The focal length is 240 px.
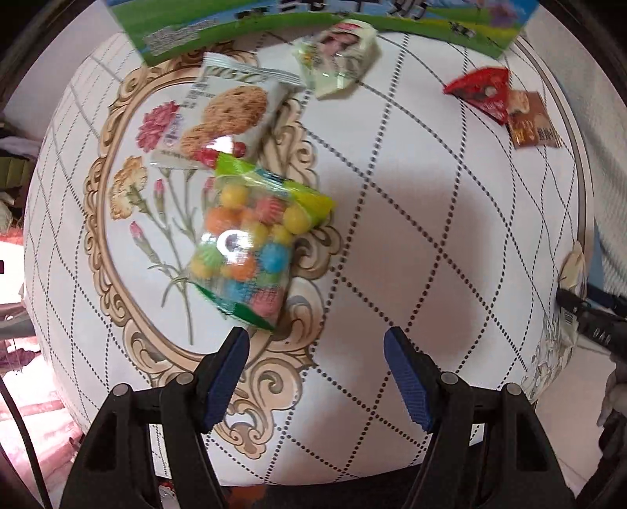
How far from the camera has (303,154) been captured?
115mm

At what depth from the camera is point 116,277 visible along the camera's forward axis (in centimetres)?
12.0

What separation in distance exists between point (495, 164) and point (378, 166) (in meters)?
0.085

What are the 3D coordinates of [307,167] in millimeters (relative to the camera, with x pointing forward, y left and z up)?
(115, 5, 50)

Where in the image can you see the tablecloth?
(431, 234)

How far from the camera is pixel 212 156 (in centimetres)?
11.8

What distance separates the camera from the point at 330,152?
114mm

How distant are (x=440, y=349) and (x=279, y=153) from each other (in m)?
0.140

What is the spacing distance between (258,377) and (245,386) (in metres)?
0.012

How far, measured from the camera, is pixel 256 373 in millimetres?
122

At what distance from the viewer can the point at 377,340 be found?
0.119 metres

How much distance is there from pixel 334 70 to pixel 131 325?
8.16 inches

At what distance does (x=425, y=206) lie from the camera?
0.368ft

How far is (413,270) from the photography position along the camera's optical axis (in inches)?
4.53

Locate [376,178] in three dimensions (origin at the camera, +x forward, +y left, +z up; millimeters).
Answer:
(113, -31, 44)
